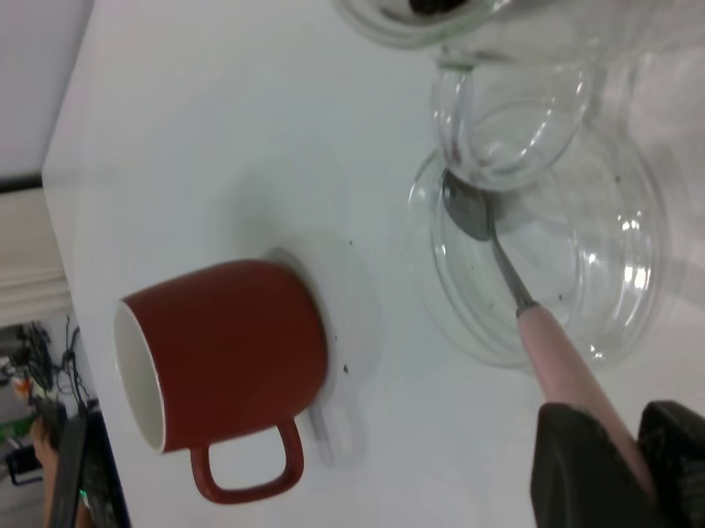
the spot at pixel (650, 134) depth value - 17.9 cm
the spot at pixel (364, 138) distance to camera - 28.3 cm
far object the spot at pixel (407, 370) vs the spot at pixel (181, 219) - the spot at pixel (181, 219)
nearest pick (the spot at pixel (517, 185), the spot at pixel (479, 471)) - the spot at pixel (517, 185)
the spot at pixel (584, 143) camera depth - 19.5 cm
